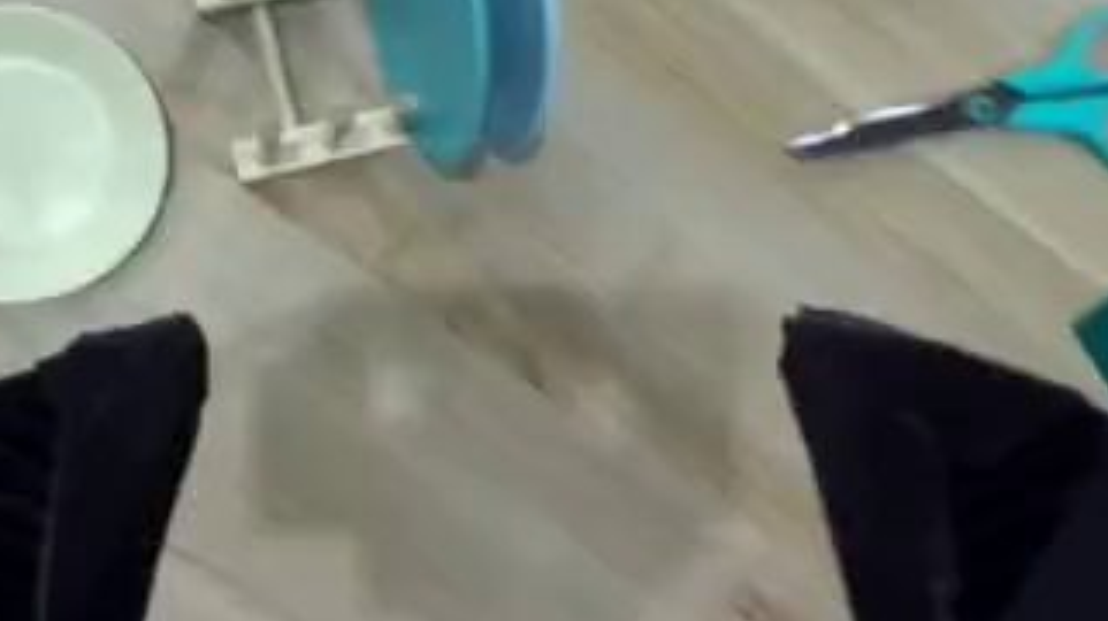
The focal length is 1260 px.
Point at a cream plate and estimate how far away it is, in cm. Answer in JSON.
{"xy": [8, 129], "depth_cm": 48.8}
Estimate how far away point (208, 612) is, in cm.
49.7
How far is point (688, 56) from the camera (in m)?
0.545
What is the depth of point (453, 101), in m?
0.453
